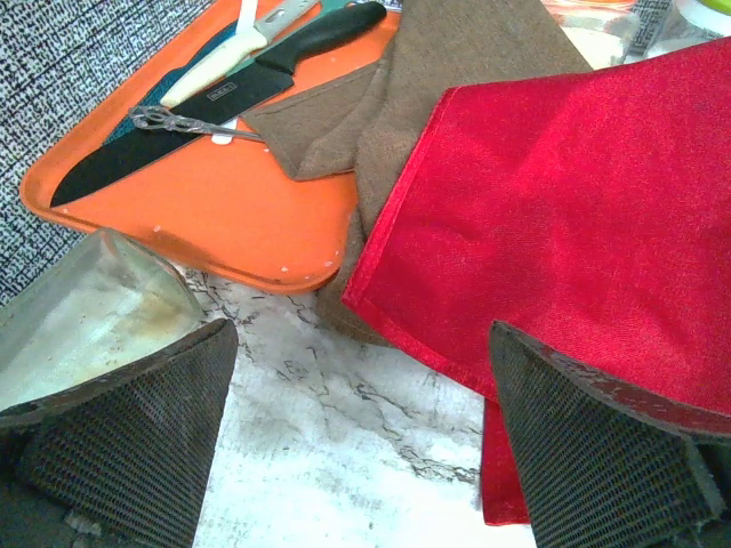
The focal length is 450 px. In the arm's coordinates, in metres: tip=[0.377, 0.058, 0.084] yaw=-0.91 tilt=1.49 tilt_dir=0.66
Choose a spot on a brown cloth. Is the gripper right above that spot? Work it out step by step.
Brown cloth: pixel (446, 50)
Going straight down, the gripper lands at: (349, 408)
Offset right in the picture ≈ 0.067 m
Offset up in the picture ≈ 0.253 m
Picture right, in the arm's axes = (cos(yaw), sin(yaw)) = (cos(-0.91), sin(-0.91)) = (0.614, -0.790)
Picture up, in the arm's axes = (-sin(yaw), cos(yaw)) = (0.790, 0.614)
Move = offset right × picture right + offset up × picture up = 0.067 × (0.614, -0.790) + 0.253 × (0.790, 0.614) = (0.241, 0.102) m
New position = tip + move = (0.377, 0.058) + (0.241, 0.102) = (0.618, 0.160) m
Distance to move = √(0.241² + 0.102²) = 0.262 m
Lined up (within 0.02 m)? 0.262 ≥ 0.02, so no
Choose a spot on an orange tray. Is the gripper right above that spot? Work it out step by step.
Orange tray: pixel (219, 210)
Going straight down, the gripper lands at: (349, 408)
Offset right in the picture ≈ -0.083 m
Offset up in the picture ≈ 0.123 m
Picture right, in the arm's axes = (cos(yaw), sin(yaw)) = (cos(-0.91), sin(-0.91)) = (0.614, -0.790)
Picture up, in the arm's axes = (-sin(yaw), cos(yaw)) = (0.790, 0.614)
Move = offset right × picture right + offset up × picture up = -0.083 × (0.614, -0.790) + 0.123 × (0.790, 0.614) = (0.046, 0.141) m
New position = tip + move = (0.377, 0.058) + (0.046, 0.141) = (0.423, 0.199) m
Distance to move = √(0.046² + 0.141²) = 0.148 m
Lined up (within 0.02 m)? 0.148 ≥ 0.02, so no
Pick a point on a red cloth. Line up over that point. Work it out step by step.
Red cloth: pixel (556, 208)
Going straight down, the gripper lands at: (349, 408)
Offset right in the picture ≈ 0.107 m
Offset up in the picture ≈ 0.090 m
Picture right, in the arm's axes = (cos(yaw), sin(yaw)) = (cos(-0.91), sin(-0.91)) = (0.614, -0.790)
Picture up, in the arm's axes = (-sin(yaw), cos(yaw)) = (0.790, 0.614)
Move = offset right × picture right + offset up × picture up = 0.107 × (0.614, -0.790) + 0.090 × (0.790, 0.614) = (0.137, -0.029) m
New position = tip + move = (0.377, 0.058) + (0.137, -0.029) = (0.514, 0.029) m
Distance to move = √(0.137² + (-0.029)²) = 0.140 m
Lined up already (within 0.02 m)? 0.140 ≥ 0.02, so no
